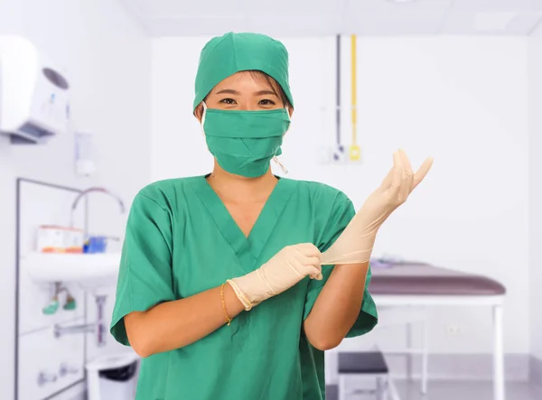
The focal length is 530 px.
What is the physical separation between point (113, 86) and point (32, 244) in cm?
130

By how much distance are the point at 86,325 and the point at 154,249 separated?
1.70 metres

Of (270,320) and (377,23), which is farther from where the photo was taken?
(377,23)

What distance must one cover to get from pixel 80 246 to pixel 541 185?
2.94 metres

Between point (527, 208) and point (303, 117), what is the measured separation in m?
1.73

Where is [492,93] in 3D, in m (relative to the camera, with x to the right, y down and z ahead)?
(1.61, -0.77, 3.86)

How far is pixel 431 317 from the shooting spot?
12.3 ft

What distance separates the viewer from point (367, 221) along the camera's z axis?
828 millimetres

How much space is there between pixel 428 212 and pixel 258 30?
70.9 inches

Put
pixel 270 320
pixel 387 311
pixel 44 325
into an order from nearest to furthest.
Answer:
pixel 270 320 < pixel 44 325 < pixel 387 311

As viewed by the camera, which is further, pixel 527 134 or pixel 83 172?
pixel 527 134

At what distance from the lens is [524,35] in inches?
153

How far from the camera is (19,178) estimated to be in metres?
2.15

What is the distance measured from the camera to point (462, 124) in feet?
12.7

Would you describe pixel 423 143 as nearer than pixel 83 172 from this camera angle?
No

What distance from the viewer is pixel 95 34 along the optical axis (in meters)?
2.96

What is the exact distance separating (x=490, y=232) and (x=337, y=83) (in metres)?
1.55

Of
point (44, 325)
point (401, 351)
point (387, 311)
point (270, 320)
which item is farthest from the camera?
point (401, 351)

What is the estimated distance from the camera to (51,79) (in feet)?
6.64

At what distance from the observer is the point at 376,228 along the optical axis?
0.84 m

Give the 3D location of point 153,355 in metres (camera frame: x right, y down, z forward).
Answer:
(-0.20, 0.27, 0.92)

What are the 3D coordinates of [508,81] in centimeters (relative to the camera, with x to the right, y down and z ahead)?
(172, -86, 387)

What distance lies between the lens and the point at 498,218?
3795 millimetres
